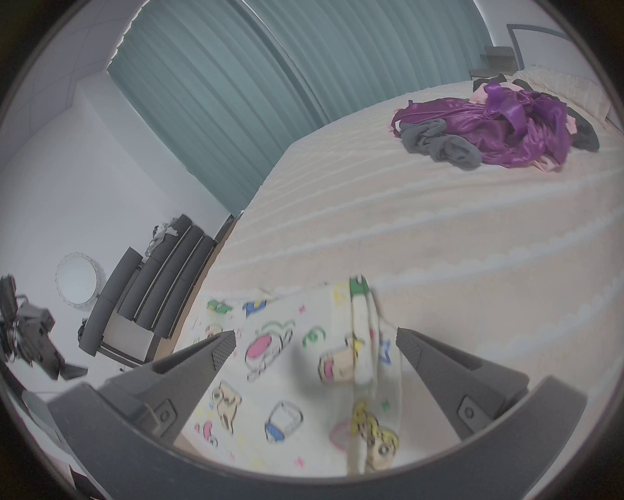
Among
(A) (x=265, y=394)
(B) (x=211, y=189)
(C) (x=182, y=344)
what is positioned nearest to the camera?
(A) (x=265, y=394)

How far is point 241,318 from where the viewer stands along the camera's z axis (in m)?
0.182

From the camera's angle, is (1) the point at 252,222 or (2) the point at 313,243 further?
(1) the point at 252,222

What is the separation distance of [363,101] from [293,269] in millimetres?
1490

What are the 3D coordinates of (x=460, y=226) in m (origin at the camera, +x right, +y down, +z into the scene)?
(0.163, -0.026, 0.147)

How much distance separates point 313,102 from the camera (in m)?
1.063

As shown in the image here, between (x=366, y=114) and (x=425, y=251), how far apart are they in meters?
0.900

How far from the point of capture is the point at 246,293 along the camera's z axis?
27.2cm

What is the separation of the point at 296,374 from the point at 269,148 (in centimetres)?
177.6

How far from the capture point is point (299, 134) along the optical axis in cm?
132.7

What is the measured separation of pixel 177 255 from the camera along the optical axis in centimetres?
139.0

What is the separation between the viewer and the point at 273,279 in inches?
10.13

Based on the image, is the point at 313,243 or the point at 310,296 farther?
the point at 313,243

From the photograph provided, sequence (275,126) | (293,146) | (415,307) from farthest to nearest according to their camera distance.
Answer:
(275,126) → (293,146) → (415,307)

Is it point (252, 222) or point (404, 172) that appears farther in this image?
point (252, 222)

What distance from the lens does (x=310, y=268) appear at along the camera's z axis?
0.753ft

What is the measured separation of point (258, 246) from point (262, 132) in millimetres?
1504

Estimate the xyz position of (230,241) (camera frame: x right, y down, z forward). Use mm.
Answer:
(-250, -29, 484)

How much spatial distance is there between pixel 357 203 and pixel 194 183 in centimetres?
216.3

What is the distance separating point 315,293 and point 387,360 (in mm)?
82

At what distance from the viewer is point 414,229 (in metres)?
0.179

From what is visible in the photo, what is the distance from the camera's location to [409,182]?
0.231 meters

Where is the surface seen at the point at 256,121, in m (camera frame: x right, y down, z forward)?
(-0.504, -1.164, 1.253)
